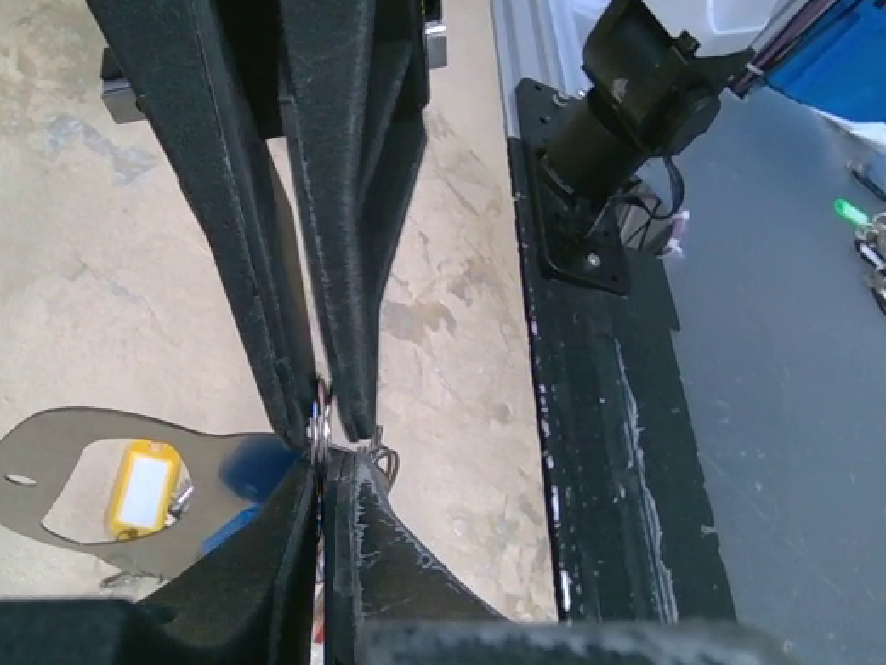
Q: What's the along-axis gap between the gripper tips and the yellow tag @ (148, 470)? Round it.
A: Roughly 8 centimetres ahead of the tips.
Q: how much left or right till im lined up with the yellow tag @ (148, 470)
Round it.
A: Best guess: 9 centimetres to the left.
